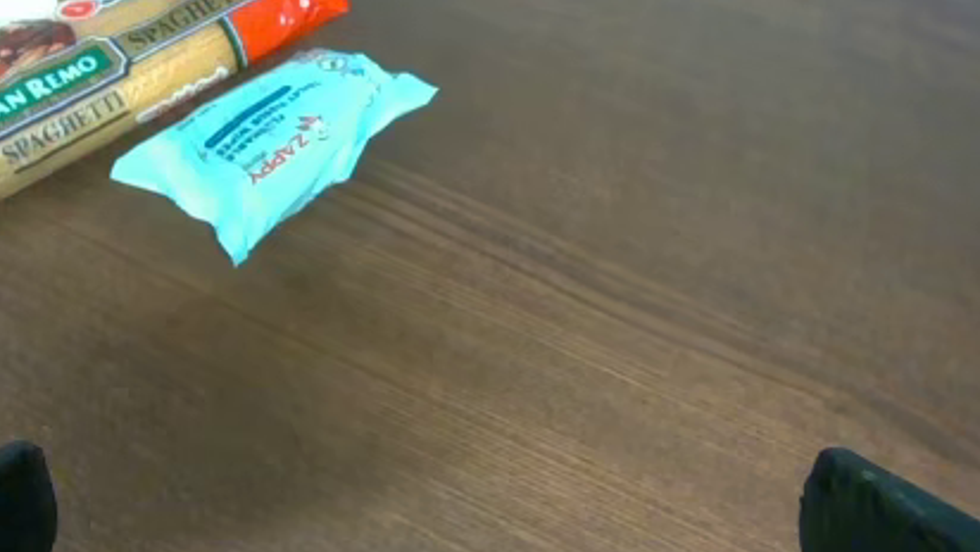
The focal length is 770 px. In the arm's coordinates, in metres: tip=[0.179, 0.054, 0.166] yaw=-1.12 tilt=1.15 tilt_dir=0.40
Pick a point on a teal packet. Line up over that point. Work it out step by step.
Teal packet: at (265, 139)
Spot straight below the gripper: below the image
Error right in the image ≈ -0.053 m
Error up in the image ≈ 0.199 m
Image right, in the arm's axes = (cos(yaw), sin(yaw)) = (cos(-1.12), sin(-1.12)) = (0.436, -0.900)
Image up, in the arm's axes = (-sin(yaw), cos(yaw)) = (0.900, 0.436)
Move = error right · image right + error up · image up = -0.053 · (0.436, -0.900) + 0.199 · (0.900, 0.436) = (0.156, 0.134) m
Target = tip + move = (0.179, 0.054) + (0.156, 0.134) = (0.335, 0.188) m
Distance to move = √(0.156² + 0.134²) = 0.206 m
Lined up before moving (within 0.02 m)? 0.206 ≥ 0.02, so no
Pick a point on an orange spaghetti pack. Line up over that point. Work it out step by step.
Orange spaghetti pack: at (29, 89)
Spot straight below the gripper: below the image
Error right in the image ≈ -0.155 m
Error up in the image ≈ 0.215 m
Image right, in the arm's axes = (cos(yaw), sin(yaw)) = (cos(-1.12), sin(-1.12)) = (0.436, -0.900)
Image up, in the arm's axes = (-sin(yaw), cos(yaw)) = (0.900, 0.436)
Move = error right · image right + error up · image up = -0.155 · (0.436, -0.900) + 0.215 · (0.900, 0.436) = (0.126, 0.233) m
Target = tip + move = (0.179, 0.054) + (0.126, 0.233) = (0.305, 0.287) m
Distance to move = √(0.126² + 0.233²) = 0.265 m
Lined up before moving (within 0.02 m)? 0.265 ≥ 0.02, so no
